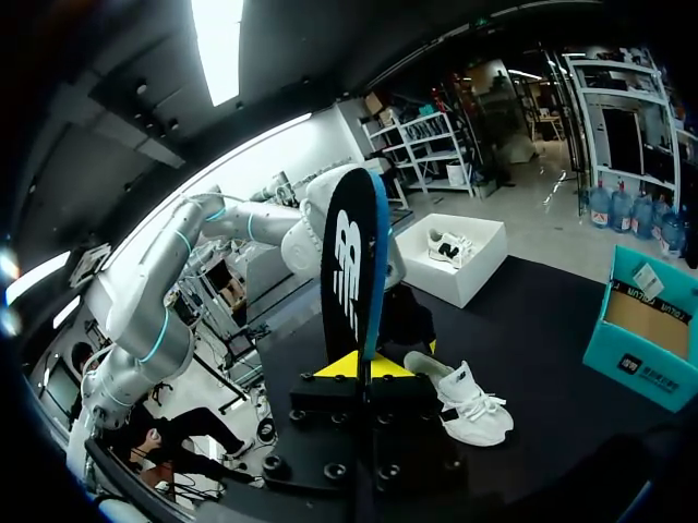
Q: In this picture, how far from the camera is the point at [273, 349]? In m, please.
A: Approximately 0.90 metres
Q: Let me know the depth of the point at [450, 202]. In m, please.
A: Approximately 3.38 metres
Q: How much distance lies between the point at [332, 83] and the point at [195, 141], point to point? In m, please.
A: Approximately 3.16 metres
Q: Would you say the point at [195, 141] or the point at [332, 83] is farther from the camera?
A: The point at [332, 83]
Q: 5 metres — is the point at [393, 177] closer than that to the camera?
A: Yes
Q: How far does the camera sit from the point at [520, 112]? In m, please.
A: Approximately 3.30 metres
Q: Give an estimate of the distance between the point at [518, 162] and the point at [273, 349]. In m, please.
A: Approximately 5.26 metres
